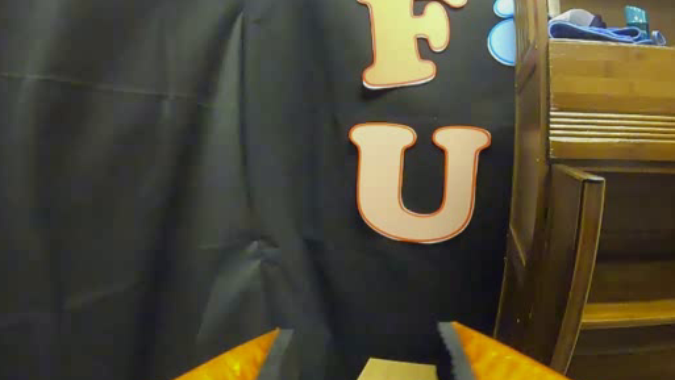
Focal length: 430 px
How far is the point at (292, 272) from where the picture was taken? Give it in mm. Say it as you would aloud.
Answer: One thousand seventy-six millimetres.
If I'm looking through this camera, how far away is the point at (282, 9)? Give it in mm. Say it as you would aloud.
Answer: One thousand thirty-four millimetres.
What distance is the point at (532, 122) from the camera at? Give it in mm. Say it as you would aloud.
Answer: Five hundred fourteen millimetres.
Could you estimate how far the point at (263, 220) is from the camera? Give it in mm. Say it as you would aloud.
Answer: One thousand fifty-four millimetres.
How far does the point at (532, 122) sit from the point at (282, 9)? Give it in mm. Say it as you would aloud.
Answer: Eight hundred five millimetres.
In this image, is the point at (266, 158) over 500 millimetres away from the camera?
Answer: Yes.
